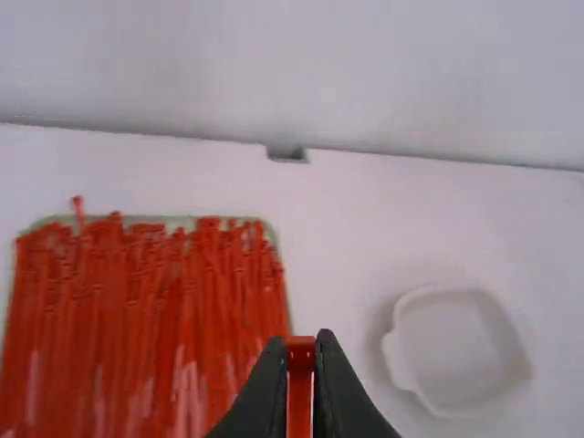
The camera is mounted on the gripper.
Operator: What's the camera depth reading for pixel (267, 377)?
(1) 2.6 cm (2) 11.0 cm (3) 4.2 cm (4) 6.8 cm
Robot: 4
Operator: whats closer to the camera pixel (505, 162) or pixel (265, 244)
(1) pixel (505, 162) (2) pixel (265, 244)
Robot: 2
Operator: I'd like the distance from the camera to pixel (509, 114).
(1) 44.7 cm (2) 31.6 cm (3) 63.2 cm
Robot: 3
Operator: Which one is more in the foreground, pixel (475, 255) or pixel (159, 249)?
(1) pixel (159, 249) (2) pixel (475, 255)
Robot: 1
